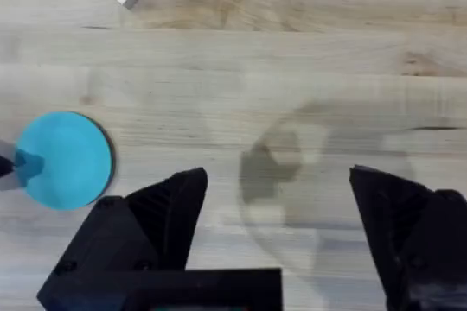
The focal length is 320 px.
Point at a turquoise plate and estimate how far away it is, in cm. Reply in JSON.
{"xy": [66, 160], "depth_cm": 37.1}
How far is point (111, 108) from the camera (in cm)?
37.0
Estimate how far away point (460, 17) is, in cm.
34.8
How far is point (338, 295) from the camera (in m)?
0.372
